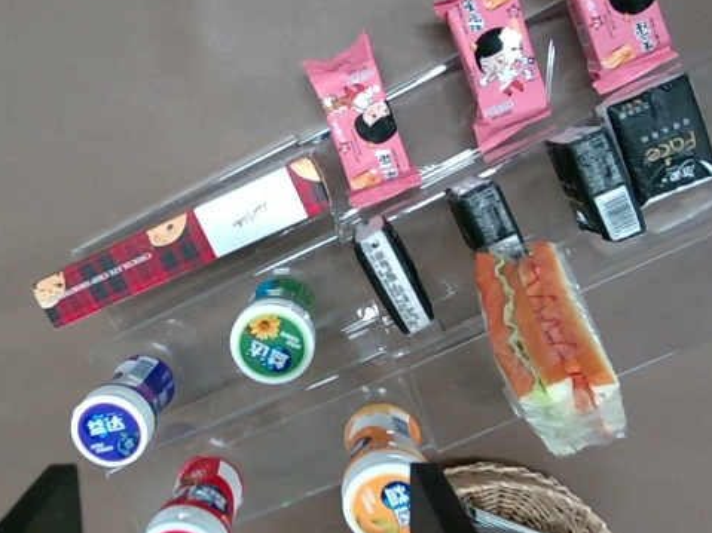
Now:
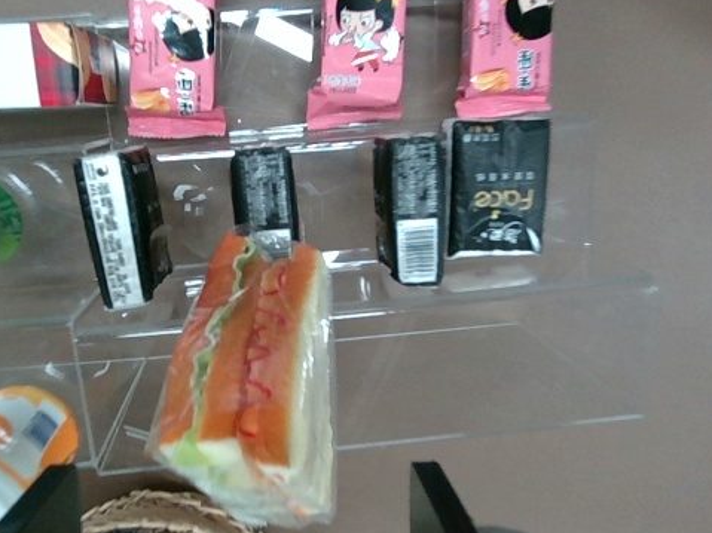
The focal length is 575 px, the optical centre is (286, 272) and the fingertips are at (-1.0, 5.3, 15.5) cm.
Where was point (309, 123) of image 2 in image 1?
[481, 147]
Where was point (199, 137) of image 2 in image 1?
[406, 191]
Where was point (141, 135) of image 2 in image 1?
[363, 206]
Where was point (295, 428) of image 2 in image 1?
[604, 358]
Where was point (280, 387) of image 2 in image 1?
[580, 338]
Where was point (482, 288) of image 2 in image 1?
[680, 221]
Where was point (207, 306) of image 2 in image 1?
[493, 307]
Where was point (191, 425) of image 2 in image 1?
[535, 380]
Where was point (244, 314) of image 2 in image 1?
[522, 303]
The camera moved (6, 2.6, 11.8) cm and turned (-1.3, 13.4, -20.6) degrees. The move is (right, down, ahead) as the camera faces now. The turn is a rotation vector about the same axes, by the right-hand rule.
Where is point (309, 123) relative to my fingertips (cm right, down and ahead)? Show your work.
In image 1: (481, 147)
Lens distortion: small
Without the rotation = (481, 147) rotated by (1.3, -13.4, 20.6) degrees = (374, 191)
Parallax in y = 191 - 123 = 68 px
Pixels from centre = 191 - 272 = -81 px
Depth = (focal length * move down - pixels from centre * move ahead) / parallax = (575 * 2.6 - (-81) * 11.8) / 68 = (1495 - (-955.8)) / 68 = 2450.8 / 68 = 36.0 cm
Right of the camera = (x - centre x) * depth / focal length = (309 - 286) * 36.0 / 575 = 1.4 cm
Down from the camera = (y - centre y) * depth / focal length = (123 - 272) * 36.0 / 575 = -9.3 cm
Offset = (right, down, depth) - fingertips = (1.4, -9.3, 36.0) - (-1.0, 5.3, 15.5) = (2.4, -14.6, 20.5) cm
Would the fingertips close on that exact spot? no
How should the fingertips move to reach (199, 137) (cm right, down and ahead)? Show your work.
In image 1: (406, 191)
Lens distortion: small
Without the rotation = (406, 191) rotated by (1.3, -13.4, 20.6) degrees = (295, 203)
Parallax in x = 295 - 199 = 96 px
Pixels from centre = 295 - 286 = 9 px
Depth = (focal length * move right - pixels from centre * move ahead) / parallax = (575 * 6 - 9 * 11.8) / 96 = (3450 - 106.2) / 96 = 3343.8 / 96 = 34.8 cm
Right of the camera = (x - centre x) * depth / focal length = (199 - 286) * 34.8 / 575 = -5.3 cm
Down from the camera = (y - centre y) * depth / focal length = (137 - 272) * 34.8 / 575 = -8.2 cm
Offset = (right, down, depth) - fingertips = (-5.3, -8.2, 34.8) - (-1.0, 5.3, 15.5) = (-4.3, -13.5, 19.3) cm
Would the fingertips close on that exact spot? no
